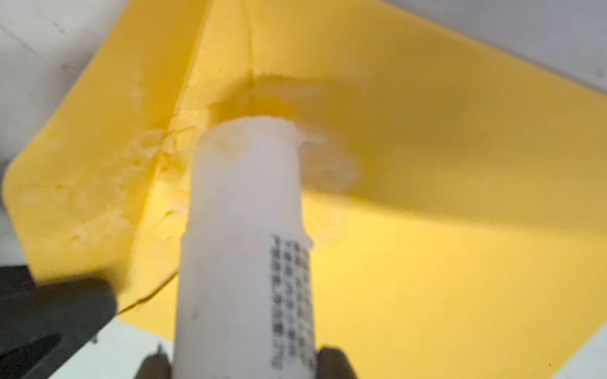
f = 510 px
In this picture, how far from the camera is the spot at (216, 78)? 108mm
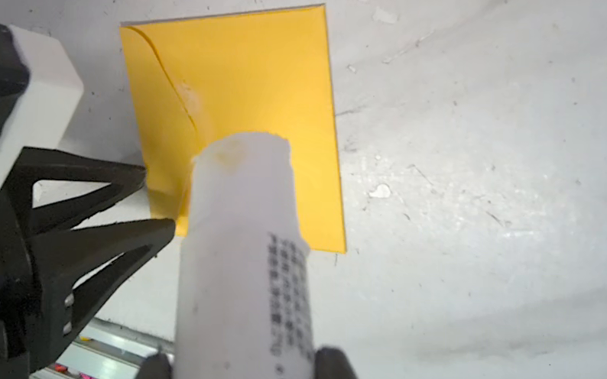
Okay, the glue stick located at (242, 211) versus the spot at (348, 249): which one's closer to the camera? the glue stick located at (242, 211)
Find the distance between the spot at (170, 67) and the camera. 252mm
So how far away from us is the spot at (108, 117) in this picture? 277mm
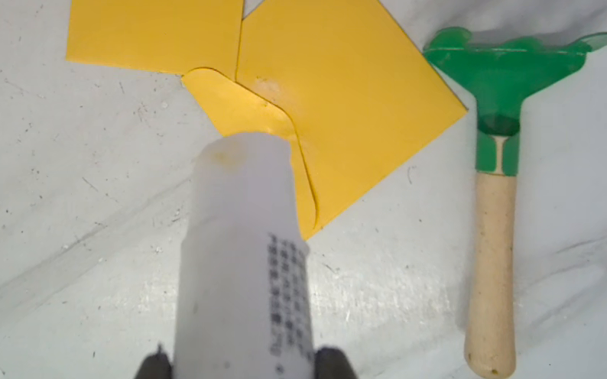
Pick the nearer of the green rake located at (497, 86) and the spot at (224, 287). the spot at (224, 287)
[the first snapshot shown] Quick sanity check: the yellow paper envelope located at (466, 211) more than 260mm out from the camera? no
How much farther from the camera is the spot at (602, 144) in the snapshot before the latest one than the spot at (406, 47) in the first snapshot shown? 101mm
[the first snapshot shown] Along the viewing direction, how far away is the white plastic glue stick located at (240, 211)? 96mm
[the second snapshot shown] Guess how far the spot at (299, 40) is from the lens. 225mm
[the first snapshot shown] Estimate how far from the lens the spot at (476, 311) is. 142mm
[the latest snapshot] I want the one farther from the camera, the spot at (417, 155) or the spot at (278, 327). the spot at (417, 155)
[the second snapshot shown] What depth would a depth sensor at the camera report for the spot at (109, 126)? 278mm
